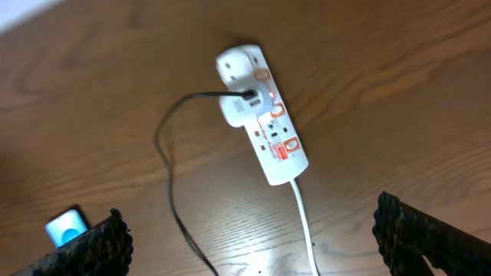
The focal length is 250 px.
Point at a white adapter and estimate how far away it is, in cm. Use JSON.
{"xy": [258, 113], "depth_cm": 32.9}
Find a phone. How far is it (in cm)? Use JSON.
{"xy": [67, 226], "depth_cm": 43.5}
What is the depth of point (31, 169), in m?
0.446
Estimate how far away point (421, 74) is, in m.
0.352
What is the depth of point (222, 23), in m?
0.383
